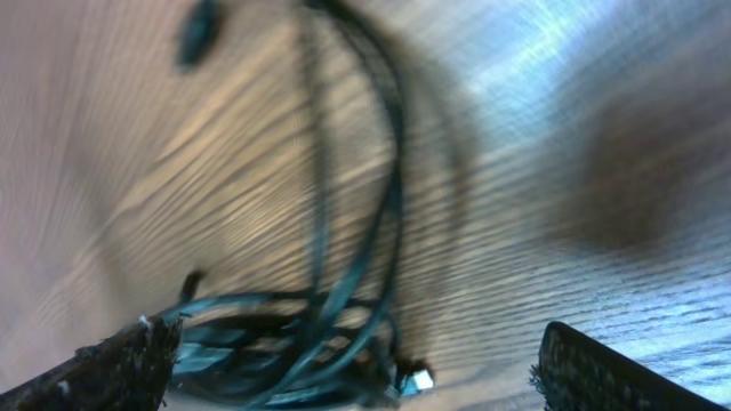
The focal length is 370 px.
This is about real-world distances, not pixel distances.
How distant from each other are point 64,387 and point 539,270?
12.6 cm

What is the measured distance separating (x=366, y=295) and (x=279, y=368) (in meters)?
0.07

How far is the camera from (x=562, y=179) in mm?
113

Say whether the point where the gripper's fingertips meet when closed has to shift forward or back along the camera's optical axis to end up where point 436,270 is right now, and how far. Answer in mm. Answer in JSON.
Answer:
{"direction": "forward", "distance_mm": 50}

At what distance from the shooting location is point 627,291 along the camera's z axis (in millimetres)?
112

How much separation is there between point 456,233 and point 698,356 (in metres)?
0.08

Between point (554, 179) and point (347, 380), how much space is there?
133 mm

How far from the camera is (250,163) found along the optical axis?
0.18 m

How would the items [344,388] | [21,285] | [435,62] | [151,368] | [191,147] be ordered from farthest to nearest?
[21,285] → [191,147] → [344,388] → [435,62] → [151,368]

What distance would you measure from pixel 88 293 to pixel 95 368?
350 mm

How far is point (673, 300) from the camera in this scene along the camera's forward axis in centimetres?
10.7

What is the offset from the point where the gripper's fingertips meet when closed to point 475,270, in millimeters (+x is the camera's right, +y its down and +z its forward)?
(42, -10, 41)

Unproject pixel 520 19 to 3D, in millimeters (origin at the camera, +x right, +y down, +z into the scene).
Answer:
(46, -54, 107)

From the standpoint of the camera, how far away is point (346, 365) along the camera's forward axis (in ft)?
0.59

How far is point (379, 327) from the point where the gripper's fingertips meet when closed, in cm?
7.6

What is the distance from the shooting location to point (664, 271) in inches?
4.16

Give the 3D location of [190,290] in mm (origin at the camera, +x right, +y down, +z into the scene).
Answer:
(-114, 58, 245)

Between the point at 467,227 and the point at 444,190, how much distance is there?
0.02 meters

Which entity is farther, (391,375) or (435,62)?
(391,375)

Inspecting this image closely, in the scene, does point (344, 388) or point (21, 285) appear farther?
point (21, 285)

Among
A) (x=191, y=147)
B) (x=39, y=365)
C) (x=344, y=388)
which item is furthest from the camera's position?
(x=39, y=365)

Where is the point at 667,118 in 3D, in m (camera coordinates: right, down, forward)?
(0.080, -0.022, 0.096)

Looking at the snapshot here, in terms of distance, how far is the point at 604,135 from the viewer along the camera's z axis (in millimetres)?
104

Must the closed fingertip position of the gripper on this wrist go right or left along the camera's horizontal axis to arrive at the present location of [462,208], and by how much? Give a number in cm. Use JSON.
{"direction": "right", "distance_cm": 3.6}

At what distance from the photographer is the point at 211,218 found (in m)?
0.21

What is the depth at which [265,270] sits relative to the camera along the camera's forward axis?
0.650 feet

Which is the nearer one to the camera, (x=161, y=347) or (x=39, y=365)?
(x=161, y=347)
